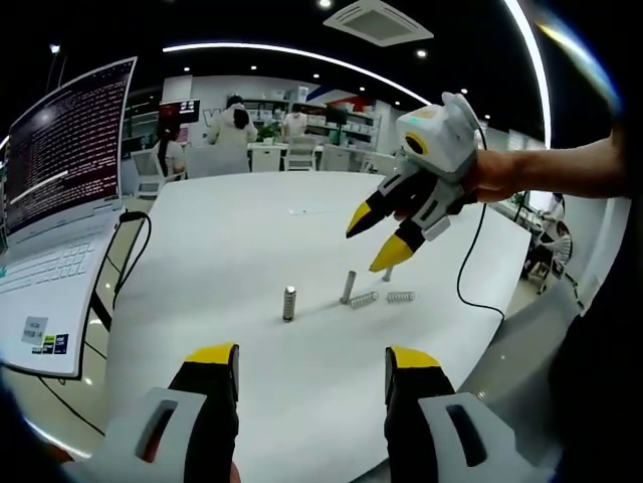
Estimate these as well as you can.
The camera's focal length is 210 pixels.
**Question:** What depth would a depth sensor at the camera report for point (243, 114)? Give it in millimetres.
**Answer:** Roughly 1992 millimeters

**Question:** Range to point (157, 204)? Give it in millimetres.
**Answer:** Roughly 611 millimeters

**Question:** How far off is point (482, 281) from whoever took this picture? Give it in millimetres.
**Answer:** Roughly 427 millimeters

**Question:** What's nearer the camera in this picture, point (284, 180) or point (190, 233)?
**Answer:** Point (190, 233)

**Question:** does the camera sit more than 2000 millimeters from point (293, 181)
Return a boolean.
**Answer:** False

